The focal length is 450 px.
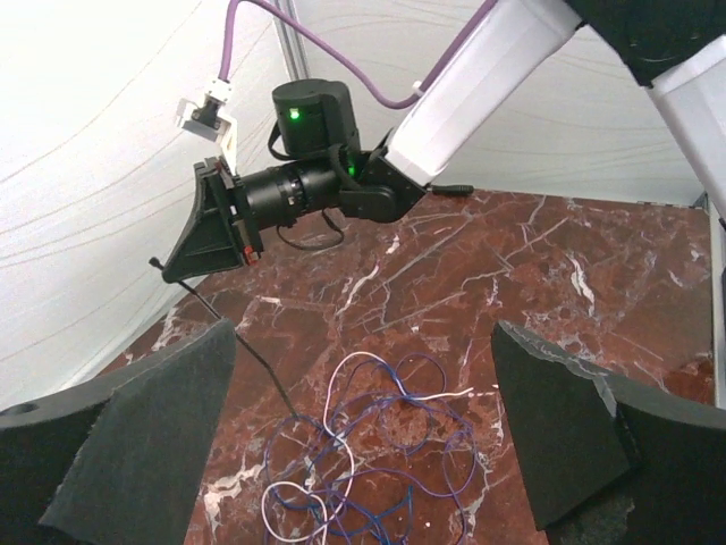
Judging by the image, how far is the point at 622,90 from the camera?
0.647 metres

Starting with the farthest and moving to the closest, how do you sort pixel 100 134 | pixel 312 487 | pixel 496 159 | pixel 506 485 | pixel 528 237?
pixel 496 159 > pixel 528 237 > pixel 100 134 > pixel 312 487 > pixel 506 485

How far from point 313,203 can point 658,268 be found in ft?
1.467

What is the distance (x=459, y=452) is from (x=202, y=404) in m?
0.360

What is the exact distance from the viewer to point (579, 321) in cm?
52.3

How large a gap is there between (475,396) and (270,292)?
13.83 inches

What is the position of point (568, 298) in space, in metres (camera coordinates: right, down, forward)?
(0.257, 0.030, 0.554)

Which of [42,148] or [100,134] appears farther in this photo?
[100,134]

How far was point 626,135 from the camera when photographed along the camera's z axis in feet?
2.238

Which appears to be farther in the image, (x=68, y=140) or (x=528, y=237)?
(x=528, y=237)

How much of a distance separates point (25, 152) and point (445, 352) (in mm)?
545

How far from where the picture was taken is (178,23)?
2.122 ft

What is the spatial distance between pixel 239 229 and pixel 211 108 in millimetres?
109

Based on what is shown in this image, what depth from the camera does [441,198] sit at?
795 millimetres

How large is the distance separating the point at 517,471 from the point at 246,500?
0.260 m

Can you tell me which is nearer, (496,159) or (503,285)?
(503,285)

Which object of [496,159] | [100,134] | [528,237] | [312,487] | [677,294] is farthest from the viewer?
[496,159]

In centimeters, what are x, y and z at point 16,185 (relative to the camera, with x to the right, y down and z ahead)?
(-40.6, -10.3, 51.2)

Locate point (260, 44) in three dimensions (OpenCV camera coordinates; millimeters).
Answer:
(-188, -415, 799)

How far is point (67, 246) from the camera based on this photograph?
0.576m

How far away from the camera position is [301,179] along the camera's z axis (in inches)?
17.54

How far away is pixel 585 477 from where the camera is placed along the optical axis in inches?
3.55

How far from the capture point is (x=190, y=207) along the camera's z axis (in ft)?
2.405
